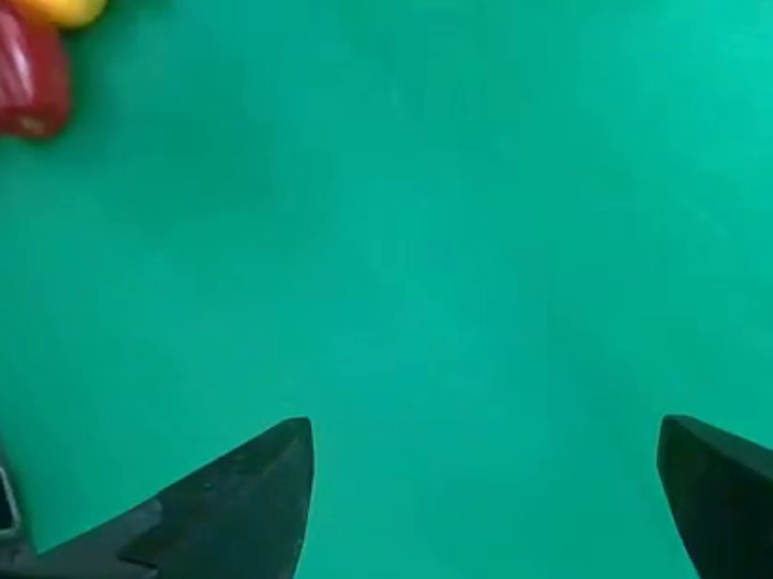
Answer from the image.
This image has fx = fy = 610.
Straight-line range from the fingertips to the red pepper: 0.44m.
